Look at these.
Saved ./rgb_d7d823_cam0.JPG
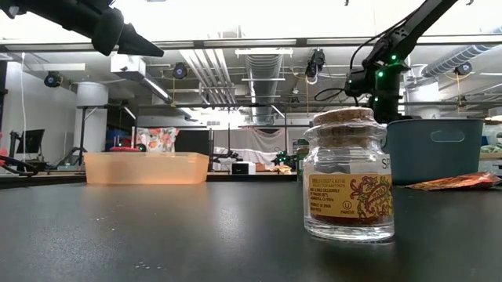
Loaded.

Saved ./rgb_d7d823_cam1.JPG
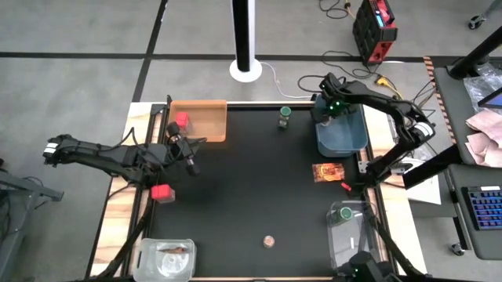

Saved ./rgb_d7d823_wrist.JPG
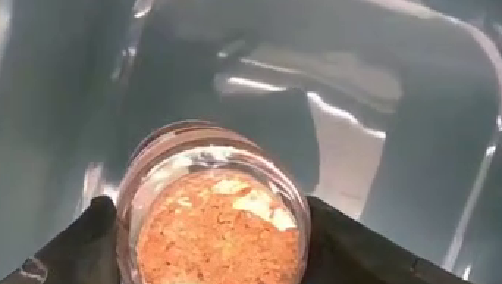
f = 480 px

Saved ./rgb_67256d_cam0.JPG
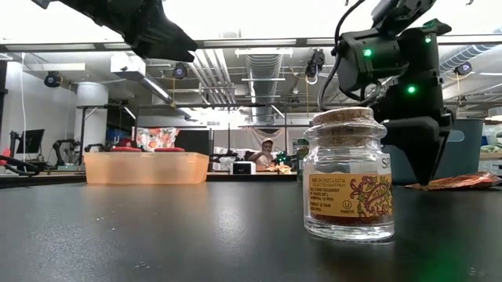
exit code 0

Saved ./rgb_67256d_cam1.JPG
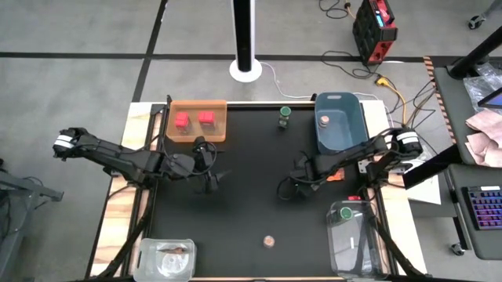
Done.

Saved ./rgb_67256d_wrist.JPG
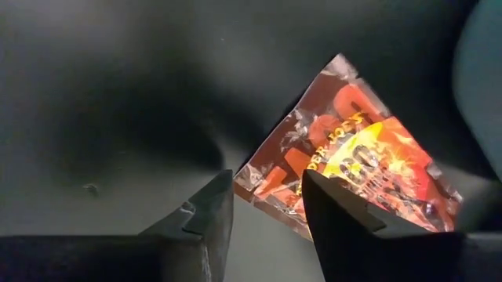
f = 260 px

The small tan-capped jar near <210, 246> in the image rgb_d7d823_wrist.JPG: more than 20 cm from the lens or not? no
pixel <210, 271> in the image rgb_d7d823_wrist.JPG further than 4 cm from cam yes
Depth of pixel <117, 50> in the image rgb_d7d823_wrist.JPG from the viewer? 16.2 cm
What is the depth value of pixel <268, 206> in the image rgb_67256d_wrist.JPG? 13.9 cm
